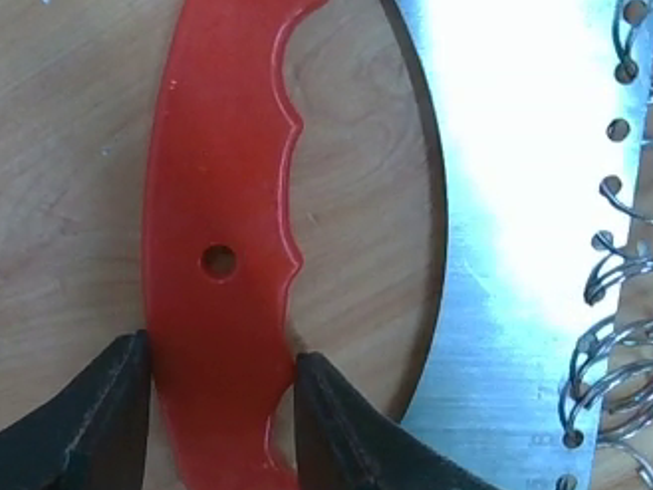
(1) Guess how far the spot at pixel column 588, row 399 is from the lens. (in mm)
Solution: I'd say 161 mm.
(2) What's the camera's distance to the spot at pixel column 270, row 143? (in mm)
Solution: About 137 mm from the camera.
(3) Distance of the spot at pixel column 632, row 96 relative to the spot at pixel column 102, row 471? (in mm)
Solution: Roughly 113 mm.
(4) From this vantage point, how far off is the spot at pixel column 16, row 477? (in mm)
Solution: Approximately 78 mm.
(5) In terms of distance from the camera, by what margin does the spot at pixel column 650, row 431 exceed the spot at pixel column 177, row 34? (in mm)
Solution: The spot at pixel column 650, row 431 is farther by 35 mm.
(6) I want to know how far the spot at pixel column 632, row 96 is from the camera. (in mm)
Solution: The camera is 148 mm from the spot at pixel column 632, row 96.
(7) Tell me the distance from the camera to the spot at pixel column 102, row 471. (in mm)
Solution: About 94 mm.
